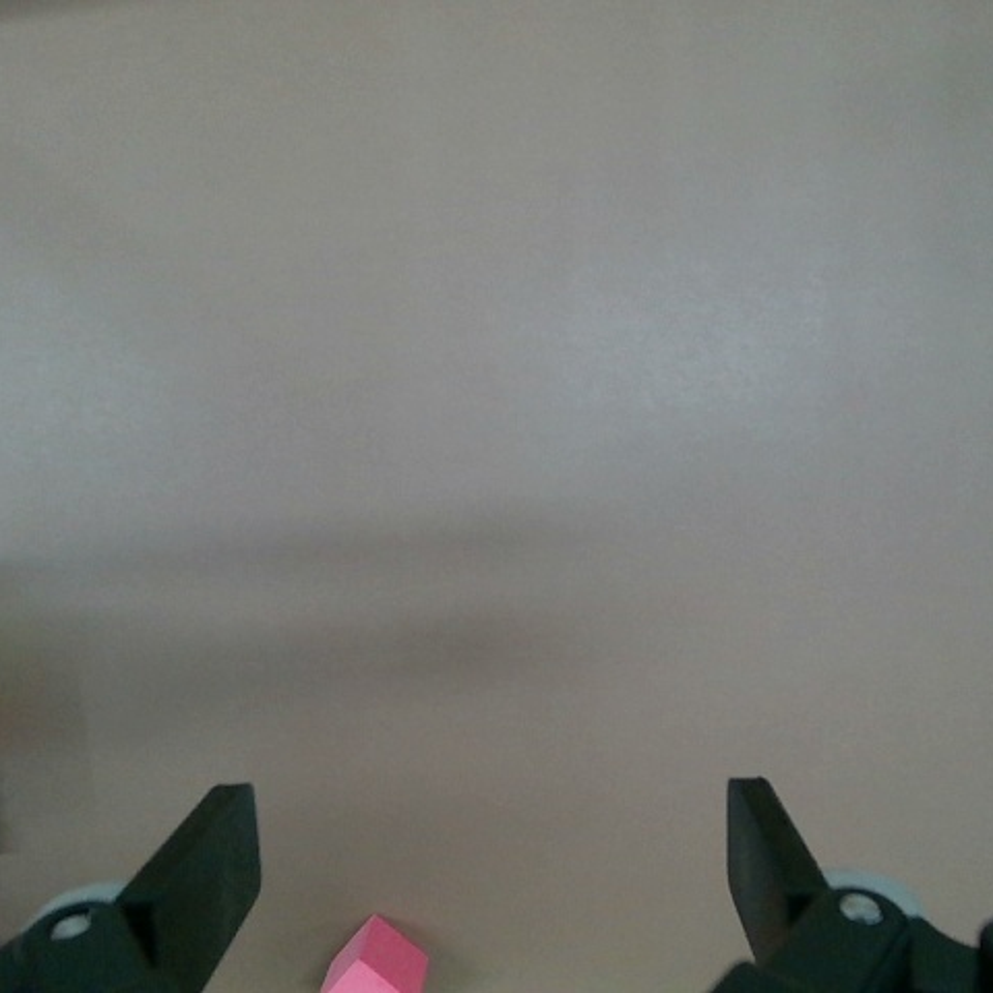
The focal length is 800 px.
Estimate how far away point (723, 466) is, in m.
0.630
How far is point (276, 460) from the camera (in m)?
0.639
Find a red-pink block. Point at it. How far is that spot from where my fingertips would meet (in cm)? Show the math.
Where the fingertips would meet: at (493, 791), depth ≈ 16.4 cm
Red-pink block: at (379, 960), depth ≈ 63.4 cm
Forward = object depth - fingertip depth = 63.4 - 16.4 = 47.0 cm
Right of the fingertips ≈ -12.3 cm
Down from the fingertips ≈ 30.8 cm
Straight-line distance = √(forward² + right² + down²) = √(47.0² + (-12.3)² + 30.8²) = 57.5 cm
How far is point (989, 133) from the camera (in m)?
0.600
